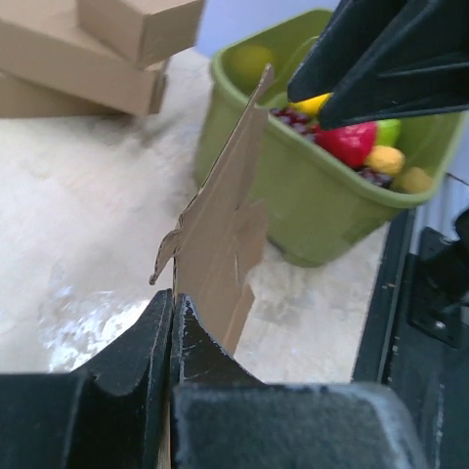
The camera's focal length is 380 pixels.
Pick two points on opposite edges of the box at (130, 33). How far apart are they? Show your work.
Actual size ≈ 12.9 cm
Opposite edges: (91, 33), (196, 33)
Apparent size = 196 − 91 = 105 px
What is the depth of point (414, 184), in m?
0.45
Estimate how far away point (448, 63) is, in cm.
18.8
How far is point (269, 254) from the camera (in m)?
0.49
